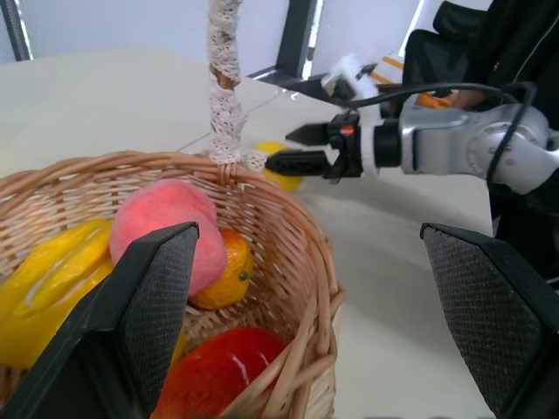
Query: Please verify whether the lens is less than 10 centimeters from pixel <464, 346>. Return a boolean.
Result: true
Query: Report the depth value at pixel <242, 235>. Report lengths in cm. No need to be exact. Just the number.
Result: 24
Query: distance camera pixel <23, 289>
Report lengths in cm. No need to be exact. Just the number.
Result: 18
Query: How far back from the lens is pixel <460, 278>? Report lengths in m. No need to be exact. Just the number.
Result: 0.08
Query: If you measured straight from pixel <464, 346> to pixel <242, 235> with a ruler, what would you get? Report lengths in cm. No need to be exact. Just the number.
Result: 18
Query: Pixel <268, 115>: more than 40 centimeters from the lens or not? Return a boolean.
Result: true
